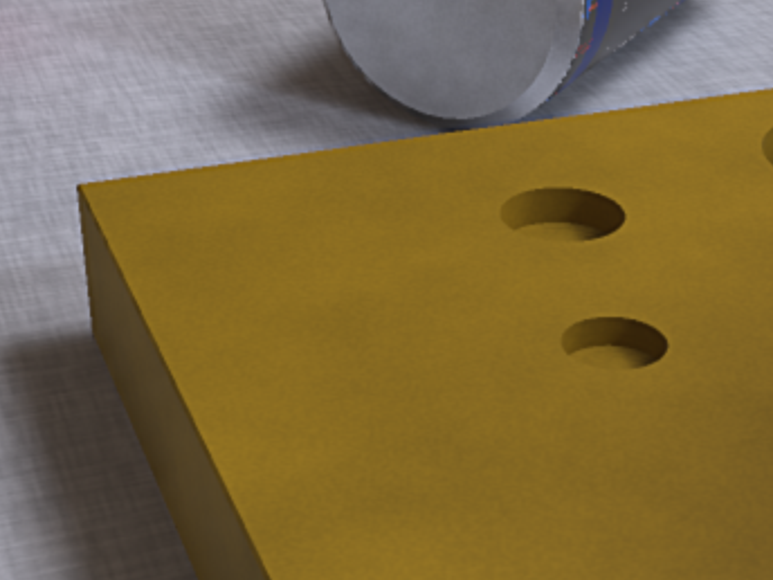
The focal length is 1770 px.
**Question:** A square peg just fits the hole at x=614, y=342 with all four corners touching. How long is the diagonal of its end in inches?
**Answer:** 0.6 inches

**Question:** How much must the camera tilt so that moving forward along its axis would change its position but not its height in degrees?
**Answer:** 28 deg

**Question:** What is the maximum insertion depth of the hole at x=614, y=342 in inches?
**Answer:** 0.2 inches

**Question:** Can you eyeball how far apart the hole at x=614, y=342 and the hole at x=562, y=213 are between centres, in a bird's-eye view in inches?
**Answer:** 1.7 inches

